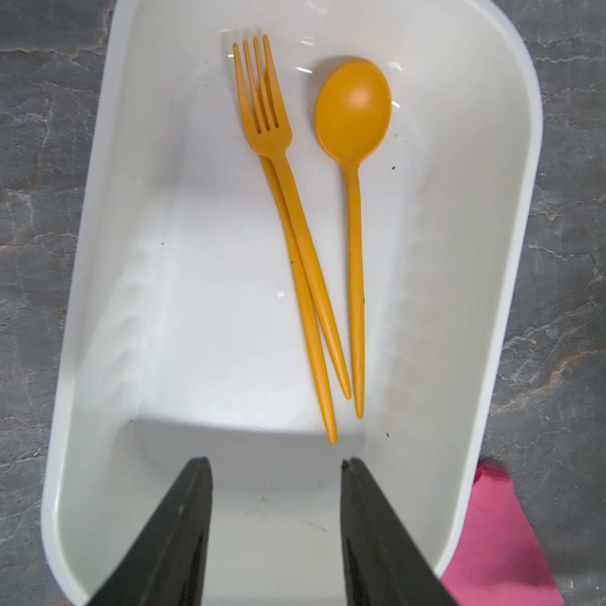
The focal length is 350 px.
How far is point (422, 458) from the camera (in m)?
0.171
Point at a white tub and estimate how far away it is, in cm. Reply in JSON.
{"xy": [89, 248], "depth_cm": 11.5}
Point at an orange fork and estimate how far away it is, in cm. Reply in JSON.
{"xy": [262, 104], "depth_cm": 18.0}
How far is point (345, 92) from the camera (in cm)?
17.5
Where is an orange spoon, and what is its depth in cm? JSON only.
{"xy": [353, 111], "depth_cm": 17.8}
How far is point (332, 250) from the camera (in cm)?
19.7
